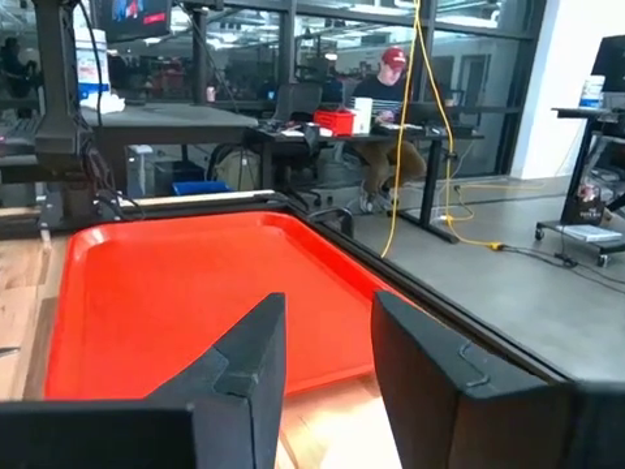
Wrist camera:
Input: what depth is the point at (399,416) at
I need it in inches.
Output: Approx. 3.3 inches.
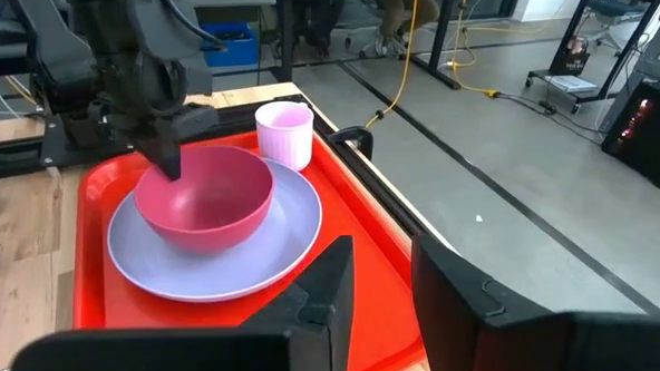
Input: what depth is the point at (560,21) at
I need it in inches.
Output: Approx. 201.2 inches.
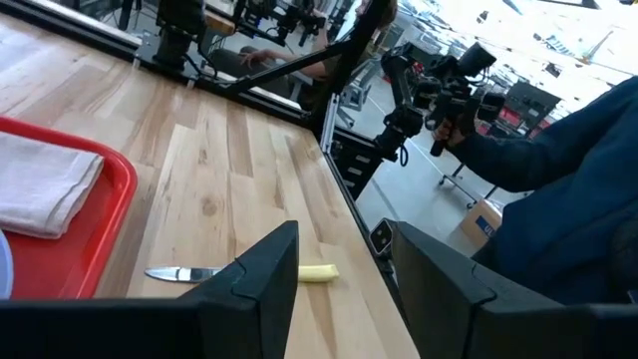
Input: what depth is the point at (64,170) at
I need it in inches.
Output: Approx. 13.2 inches.
